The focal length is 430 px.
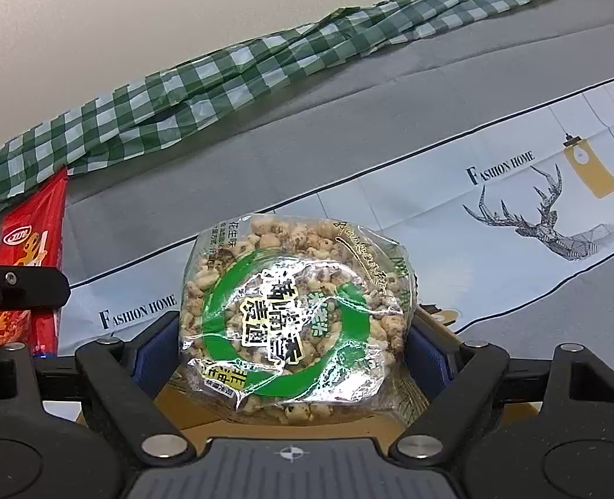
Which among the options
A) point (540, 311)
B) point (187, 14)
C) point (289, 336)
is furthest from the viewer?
point (187, 14)

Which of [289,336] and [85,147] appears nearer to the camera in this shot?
[289,336]

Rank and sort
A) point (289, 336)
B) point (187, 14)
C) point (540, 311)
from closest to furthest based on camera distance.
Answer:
point (289, 336) < point (540, 311) < point (187, 14)

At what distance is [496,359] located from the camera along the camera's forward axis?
0.087 meters

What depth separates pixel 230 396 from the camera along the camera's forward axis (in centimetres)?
11.4

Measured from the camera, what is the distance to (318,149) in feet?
2.113

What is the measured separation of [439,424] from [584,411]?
0.027 metres

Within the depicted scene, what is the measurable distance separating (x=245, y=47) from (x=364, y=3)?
0.277 meters

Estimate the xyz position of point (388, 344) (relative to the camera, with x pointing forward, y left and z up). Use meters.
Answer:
(0.121, -0.023, -0.027)

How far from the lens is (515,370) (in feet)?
0.284

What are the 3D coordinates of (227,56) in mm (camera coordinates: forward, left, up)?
(652, 130, 316)

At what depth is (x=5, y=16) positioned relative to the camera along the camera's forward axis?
669 millimetres

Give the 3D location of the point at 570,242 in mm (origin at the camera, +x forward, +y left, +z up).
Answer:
(541, -379, 4)

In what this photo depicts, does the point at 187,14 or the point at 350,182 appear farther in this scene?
the point at 187,14

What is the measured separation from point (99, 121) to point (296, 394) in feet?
2.120

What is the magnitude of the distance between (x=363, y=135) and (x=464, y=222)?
20.4 cm

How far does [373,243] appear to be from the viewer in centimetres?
14.1

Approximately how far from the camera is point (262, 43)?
2.147 feet

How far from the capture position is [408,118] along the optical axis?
0.651 metres

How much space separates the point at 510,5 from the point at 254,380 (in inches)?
33.41

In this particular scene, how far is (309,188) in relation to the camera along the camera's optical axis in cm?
64.0

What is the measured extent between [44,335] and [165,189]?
50.3cm

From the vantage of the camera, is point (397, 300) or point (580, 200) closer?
point (397, 300)
